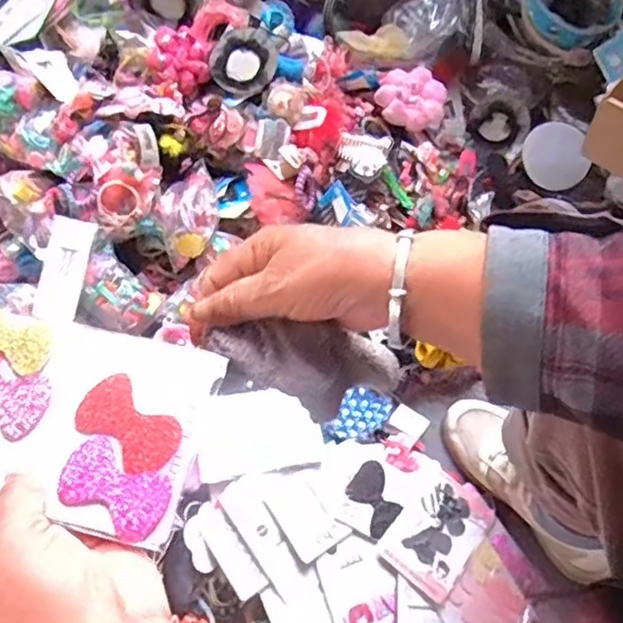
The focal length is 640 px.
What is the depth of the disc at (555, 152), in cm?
86.7
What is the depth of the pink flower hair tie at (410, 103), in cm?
91.8
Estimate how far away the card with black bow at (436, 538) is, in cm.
71.9
